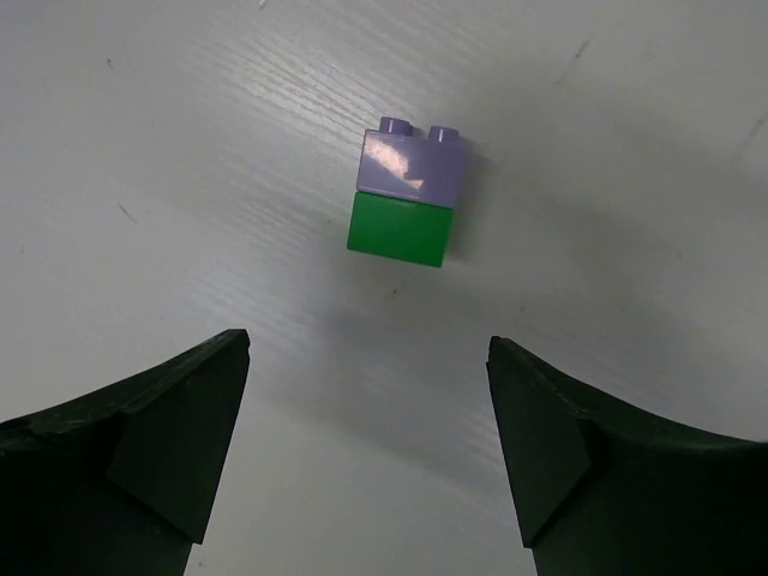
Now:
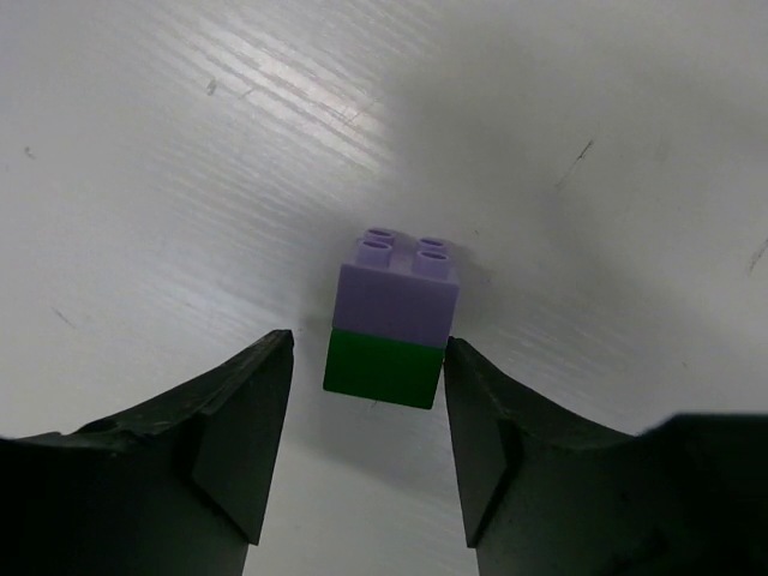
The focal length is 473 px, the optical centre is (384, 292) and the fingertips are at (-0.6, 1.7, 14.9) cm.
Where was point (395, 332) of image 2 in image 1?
[409, 191]
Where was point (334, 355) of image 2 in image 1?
[357, 220]
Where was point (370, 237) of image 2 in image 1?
[391, 117]
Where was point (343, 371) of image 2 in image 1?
[364, 231]
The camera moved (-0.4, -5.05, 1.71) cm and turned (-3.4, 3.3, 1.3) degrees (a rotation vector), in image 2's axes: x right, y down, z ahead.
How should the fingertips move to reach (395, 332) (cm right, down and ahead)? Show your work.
Same point in image 1: (409, 191)
Lens distortion: small
Corrected for the turn = (409, 191) rotated by (3.4, -3.3, -1.3) degrees = (379, 161)
Disparity in y = 161 - 332 = -171 px
Pixels from centre = 161 - 292 = -131 px
Depth = (focal length × move down - pixels from centre × move ahead) / disparity = (473 × (-5.05) - (-131) × 1.71) / (-171) = (-2388.65 - (-224.01)) / (-171) = -2164.64 / (-171) = 12.7 cm
Right of the camera = (x - centre x) × depth / focal length = (395 - 384) × 12.7 / 473 = 0.3 cm
Down from the camera = (y - centre y) × depth / focal length = (332 - 292) × 12.7 / 473 = 1.1 cm
Offset = (right, down, depth) - fingertips = (0.3, 1.1, 12.7) - (-0.6, 1.7, 14.9) = (0.9, -0.6, -2.2) cm
Between the fingers? no
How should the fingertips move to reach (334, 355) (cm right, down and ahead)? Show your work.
Same point in image 1: (357, 220)
Lens distortion: small
Corrected for the turn = (357, 220) rotated by (3.4, -3.3, -1.3) degrees = (327, 191)
Disparity in y = 191 - 355 = -164 px
Pixels from centre = 191 - 292 = -101 px
Depth = (focal length × move down - pixels from centre × move ahead) / disparity = (473 × (-5.05) - (-101) × 1.71) / (-164) = (-2388.65 - (-172.71)) / (-164) = -2215.94 / (-164) = 13.5 cm
Right of the camera = (x - centre x) × depth / focal length = (334 - 384) × 13.5 / 473 = -1.4 cm
Down from the camera = (y - centre y) × depth / focal length = (355 - 292) × 13.5 / 473 = 1.8 cm
Offset = (right, down, depth) - fingertips = (-1.4, 1.8, 13.5) - (-0.6, 1.7, 14.9) = (-0.8, 0.1, -1.4) cm
Between the fingers? maybe
